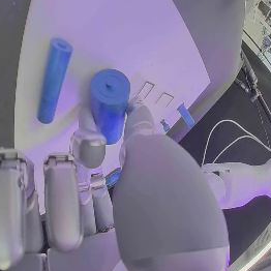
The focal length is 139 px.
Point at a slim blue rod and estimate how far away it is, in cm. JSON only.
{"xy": [54, 80], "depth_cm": 7.6}
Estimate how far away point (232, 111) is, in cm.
55.8
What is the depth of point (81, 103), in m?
0.127
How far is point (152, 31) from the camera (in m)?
0.108
